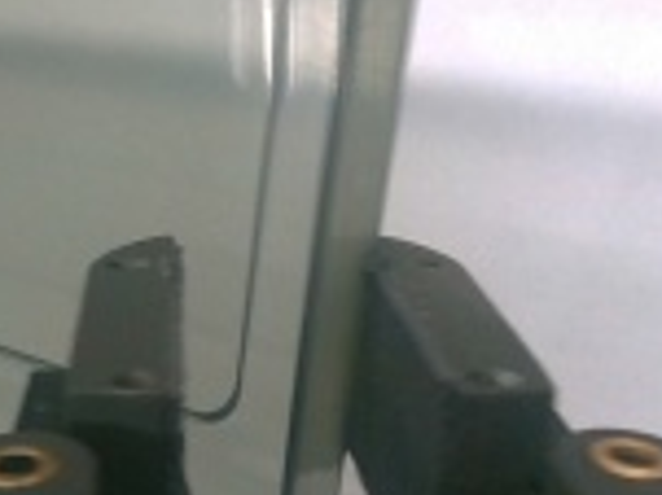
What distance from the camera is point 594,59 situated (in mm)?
167

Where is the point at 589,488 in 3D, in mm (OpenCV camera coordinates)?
(17, 16, 65)

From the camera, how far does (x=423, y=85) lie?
0.175 meters

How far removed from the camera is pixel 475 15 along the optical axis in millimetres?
180

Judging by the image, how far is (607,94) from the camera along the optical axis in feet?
0.532

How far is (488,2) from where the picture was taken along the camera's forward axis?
18.1cm

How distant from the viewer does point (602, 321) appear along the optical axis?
0.140 meters

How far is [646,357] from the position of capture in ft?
0.446

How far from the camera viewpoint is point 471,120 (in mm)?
167

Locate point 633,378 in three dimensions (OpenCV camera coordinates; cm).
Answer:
(4.0, 1.8, 13.5)

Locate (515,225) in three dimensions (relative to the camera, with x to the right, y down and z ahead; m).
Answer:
(0.028, -0.003, 0.153)

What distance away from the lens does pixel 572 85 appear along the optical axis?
0.165 m
